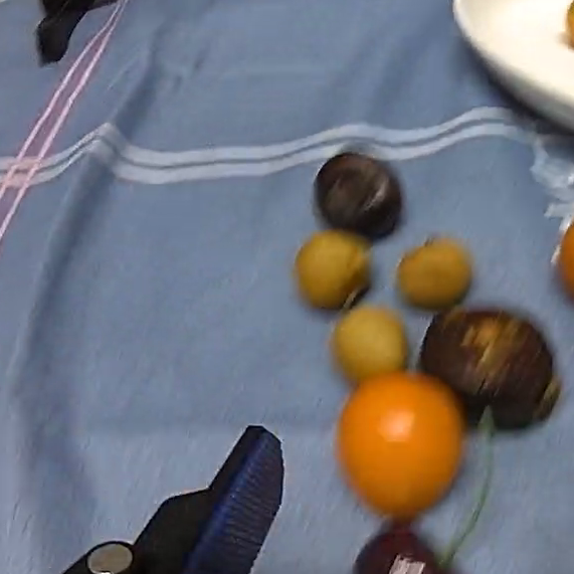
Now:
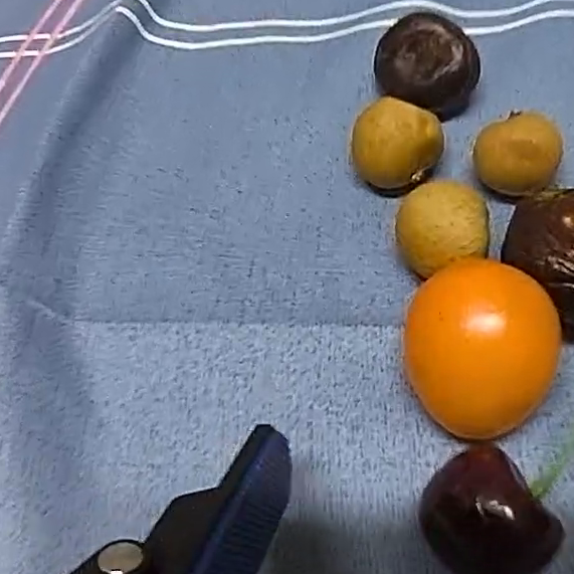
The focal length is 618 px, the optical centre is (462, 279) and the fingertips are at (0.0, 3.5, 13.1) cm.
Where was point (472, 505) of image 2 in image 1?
[386, 573]
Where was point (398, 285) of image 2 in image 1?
[337, 392]
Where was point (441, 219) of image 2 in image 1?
[366, 341]
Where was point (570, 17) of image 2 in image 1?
[488, 134]
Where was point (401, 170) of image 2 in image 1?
[337, 294]
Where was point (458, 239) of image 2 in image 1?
[380, 358]
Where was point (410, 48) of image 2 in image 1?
[341, 185]
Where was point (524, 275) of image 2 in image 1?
[436, 382]
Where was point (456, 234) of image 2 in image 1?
[378, 354]
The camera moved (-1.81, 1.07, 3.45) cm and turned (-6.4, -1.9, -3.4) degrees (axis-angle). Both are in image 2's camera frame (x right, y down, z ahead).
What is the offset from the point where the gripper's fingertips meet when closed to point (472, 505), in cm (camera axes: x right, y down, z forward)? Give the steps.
Match in image 1: (386, 573)
Lens distortion: too large to triangulate
Depth by eye ≈ 10.9 cm
Right of the camera ≈ 0.2 cm
Down from the camera ≈ 4.2 cm
Offset = (right, down, depth) − fingertips = (0.2, 4.2, 10.9) − (0.0, 3.5, 13.1) = (0.2, 0.7, -2.2) cm
Between the fingers? yes
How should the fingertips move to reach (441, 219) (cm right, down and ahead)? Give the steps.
Match in image 1: (366, 341)
Lens distortion: small
Corrected for the turn = (366, 341) rotated by (6.4, 1.9, 3.4) degrees = (386, 267)
Disparity in x = 386 − 441 = -55 px
Pixels from centre = 386 − 462 = -76 px
Depth = (focal length × move right − pixels from centre × move ahead) / disparity = (618 × (-1.81) − (-76) × 3.45) / (-55) = (-1118.58 − (-262.2)) / (-55) = -856.38 / (-55) = 15.6 cm
Right of the camera = (x − centre x) × depth / focal length = (441 − 462) × 15.6 / 618 = -0.5 cm
Down from the camera = (y − centre y) × depth / focal length = (219 − 279) × 15.6 / 618 = -1.5 cm
Offset = (right, down, depth) − fingertips = (-0.5, -1.5, 15.6) − (0.0, 3.5, 13.1) = (-0.5, -5.0, 2.5) cm
Between the fingers? no
